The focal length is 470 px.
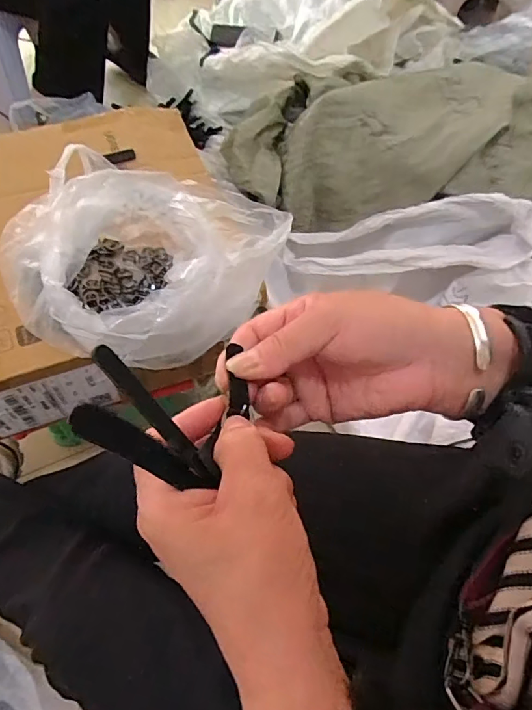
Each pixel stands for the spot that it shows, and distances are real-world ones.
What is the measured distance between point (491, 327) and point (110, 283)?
403 mm

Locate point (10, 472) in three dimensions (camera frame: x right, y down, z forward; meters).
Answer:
(-0.363, 0.167, 0.628)

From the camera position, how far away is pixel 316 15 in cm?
110.8

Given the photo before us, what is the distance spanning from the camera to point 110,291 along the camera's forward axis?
0.517 meters

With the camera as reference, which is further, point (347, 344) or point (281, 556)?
point (347, 344)

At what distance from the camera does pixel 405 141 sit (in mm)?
802

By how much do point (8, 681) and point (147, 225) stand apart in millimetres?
577

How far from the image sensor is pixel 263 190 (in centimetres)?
83.8

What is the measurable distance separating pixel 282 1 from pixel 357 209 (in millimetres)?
662

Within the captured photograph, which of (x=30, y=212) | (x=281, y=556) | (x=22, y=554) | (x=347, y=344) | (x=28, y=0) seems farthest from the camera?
(x=28, y=0)

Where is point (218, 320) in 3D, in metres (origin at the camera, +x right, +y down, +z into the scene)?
(-0.048, -0.033, 0.468)

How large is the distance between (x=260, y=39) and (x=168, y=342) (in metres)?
0.803

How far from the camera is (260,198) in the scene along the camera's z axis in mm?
846

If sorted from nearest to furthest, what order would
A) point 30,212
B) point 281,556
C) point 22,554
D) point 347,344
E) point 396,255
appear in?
1. point 281,556
2. point 347,344
3. point 22,554
4. point 30,212
5. point 396,255

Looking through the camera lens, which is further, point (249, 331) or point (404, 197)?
point (404, 197)

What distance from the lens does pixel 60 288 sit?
41.5 centimetres

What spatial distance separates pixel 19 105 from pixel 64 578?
44.88 inches

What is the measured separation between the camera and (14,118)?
1.136m

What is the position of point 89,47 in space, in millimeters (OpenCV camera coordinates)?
(-404, -693, 1095)

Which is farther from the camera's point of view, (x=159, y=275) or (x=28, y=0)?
(x=28, y=0)

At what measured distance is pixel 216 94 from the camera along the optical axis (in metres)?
1.072

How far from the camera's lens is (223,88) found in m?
1.057

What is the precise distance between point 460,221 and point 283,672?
0.808 meters
